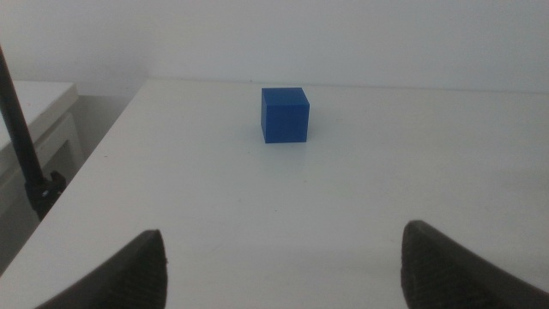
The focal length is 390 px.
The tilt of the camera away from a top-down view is 58°.
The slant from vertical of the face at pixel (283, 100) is 88°.
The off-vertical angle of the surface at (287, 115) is 8°.
